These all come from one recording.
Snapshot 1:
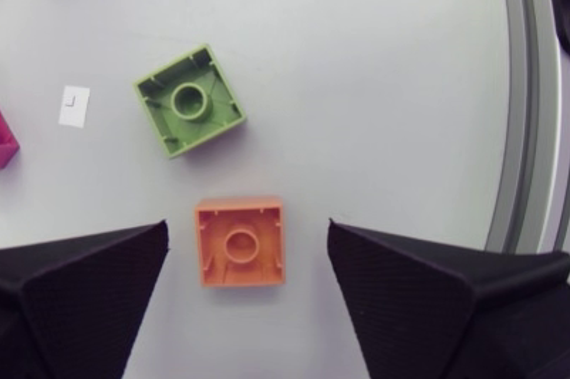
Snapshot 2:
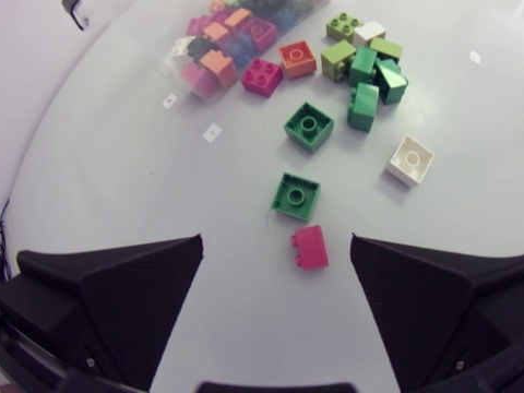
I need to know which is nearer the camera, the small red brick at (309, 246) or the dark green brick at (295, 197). the small red brick
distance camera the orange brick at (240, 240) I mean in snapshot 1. about 11.5 centimeters
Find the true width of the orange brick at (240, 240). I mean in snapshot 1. about 3.0 centimeters
